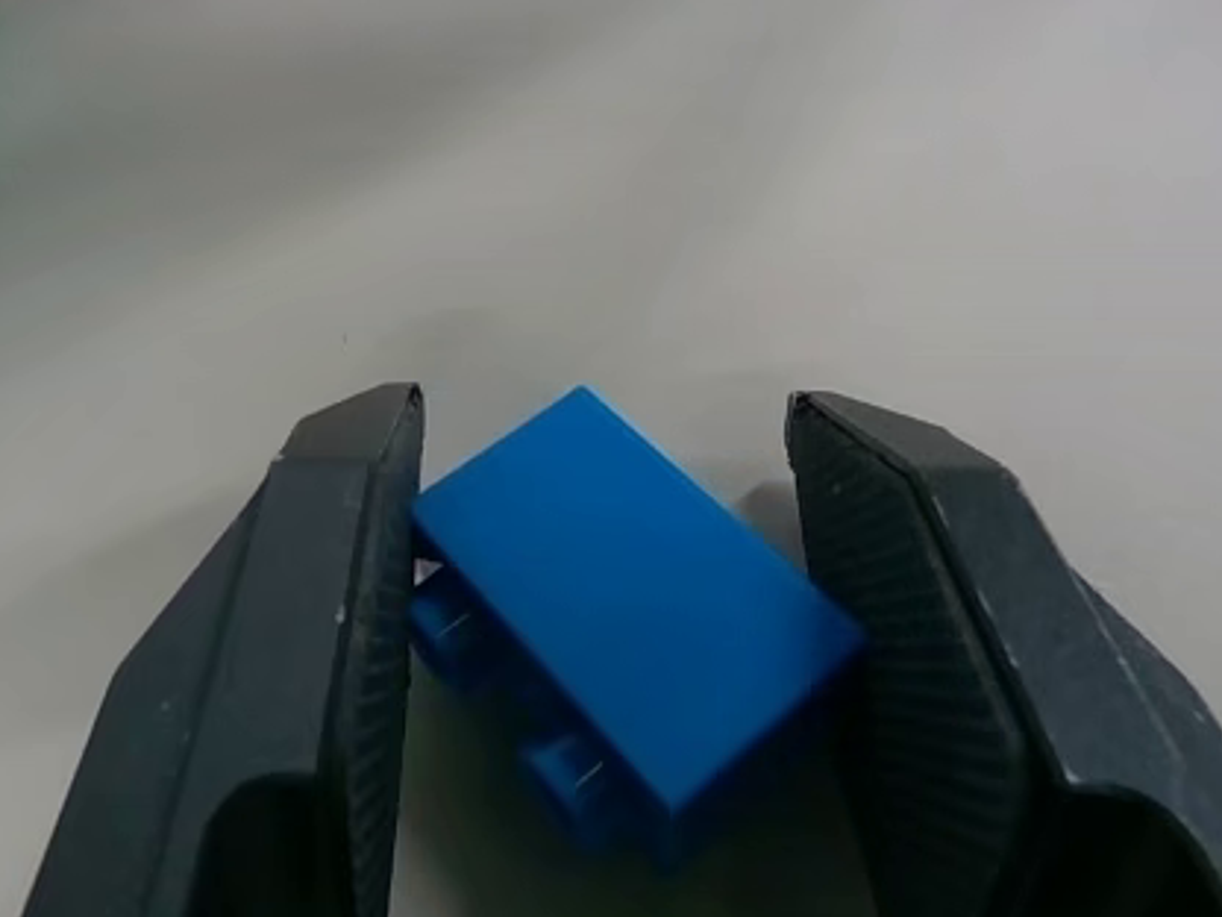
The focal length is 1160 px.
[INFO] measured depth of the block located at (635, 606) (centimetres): 8.7
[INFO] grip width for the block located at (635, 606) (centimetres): 2.3
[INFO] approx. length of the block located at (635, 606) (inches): 1.3
